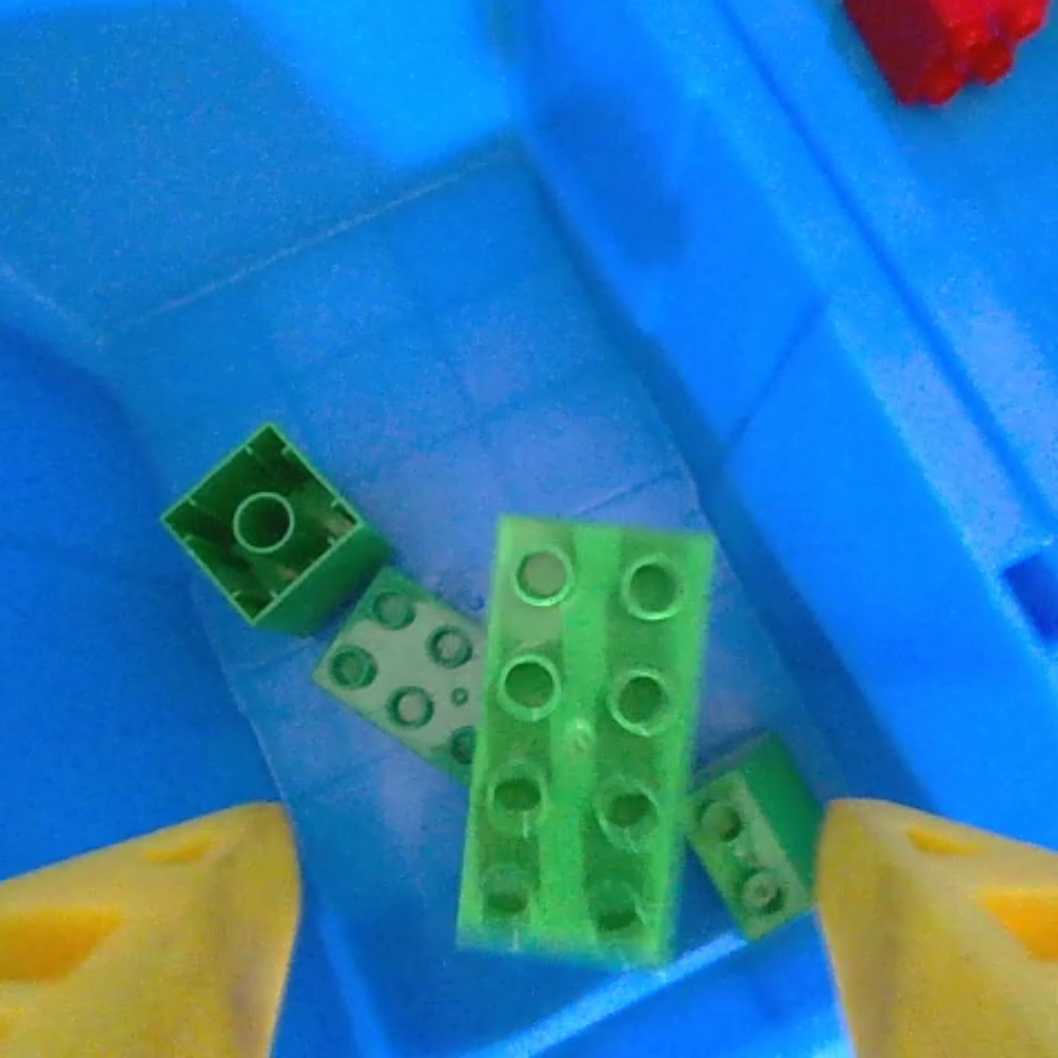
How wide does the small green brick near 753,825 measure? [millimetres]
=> 28 millimetres
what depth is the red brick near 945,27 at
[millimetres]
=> 215 millimetres
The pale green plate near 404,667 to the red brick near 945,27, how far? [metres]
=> 0.203 metres
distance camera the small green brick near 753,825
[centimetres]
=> 17.9 centimetres
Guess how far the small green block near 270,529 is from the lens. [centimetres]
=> 19.1 centimetres
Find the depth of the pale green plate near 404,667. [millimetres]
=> 196 millimetres
